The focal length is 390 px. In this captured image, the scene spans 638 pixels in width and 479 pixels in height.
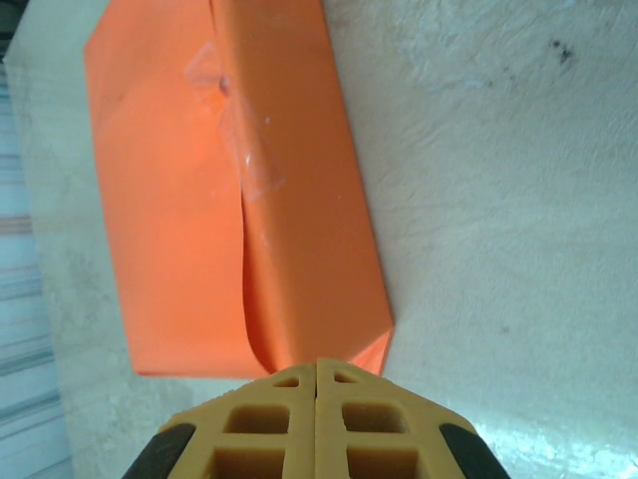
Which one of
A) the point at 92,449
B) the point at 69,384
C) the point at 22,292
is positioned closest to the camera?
the point at 92,449

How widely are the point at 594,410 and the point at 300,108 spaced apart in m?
0.164

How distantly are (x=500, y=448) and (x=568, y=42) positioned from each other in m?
0.163

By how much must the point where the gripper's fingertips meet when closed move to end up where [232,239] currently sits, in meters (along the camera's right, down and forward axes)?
(-0.033, -0.033, 0.058)

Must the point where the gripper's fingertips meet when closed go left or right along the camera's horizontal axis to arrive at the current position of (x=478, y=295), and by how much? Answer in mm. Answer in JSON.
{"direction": "right", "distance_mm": 68}

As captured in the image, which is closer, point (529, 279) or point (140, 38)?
point (529, 279)

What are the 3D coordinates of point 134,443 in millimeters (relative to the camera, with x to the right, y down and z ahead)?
(-210, 237, 447)

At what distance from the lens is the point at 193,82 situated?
163 mm

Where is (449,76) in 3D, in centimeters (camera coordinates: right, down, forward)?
(5.6, -6.8, 16.5)

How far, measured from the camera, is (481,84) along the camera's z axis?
15.7cm

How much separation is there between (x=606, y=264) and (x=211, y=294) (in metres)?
0.149

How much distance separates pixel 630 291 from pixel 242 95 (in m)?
0.154

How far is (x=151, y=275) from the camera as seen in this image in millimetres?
204

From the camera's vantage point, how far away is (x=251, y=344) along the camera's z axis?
5.94 inches

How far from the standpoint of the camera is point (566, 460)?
151 millimetres

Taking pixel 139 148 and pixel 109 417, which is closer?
pixel 139 148

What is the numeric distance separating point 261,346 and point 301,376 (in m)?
0.068

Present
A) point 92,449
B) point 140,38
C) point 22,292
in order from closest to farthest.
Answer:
point 140,38 < point 92,449 < point 22,292

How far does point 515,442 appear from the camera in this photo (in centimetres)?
16.3

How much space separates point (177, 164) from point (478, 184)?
0.131 m

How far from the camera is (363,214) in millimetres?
190

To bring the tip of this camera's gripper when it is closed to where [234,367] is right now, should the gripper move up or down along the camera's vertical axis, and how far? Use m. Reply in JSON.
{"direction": "down", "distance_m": 0.021}

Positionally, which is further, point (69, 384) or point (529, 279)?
point (69, 384)

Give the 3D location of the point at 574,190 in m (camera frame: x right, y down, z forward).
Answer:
(0.093, -0.017, 0.140)

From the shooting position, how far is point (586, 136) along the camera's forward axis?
0.446ft

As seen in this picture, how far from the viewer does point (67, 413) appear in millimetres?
626

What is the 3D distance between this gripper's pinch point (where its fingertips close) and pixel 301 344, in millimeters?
55
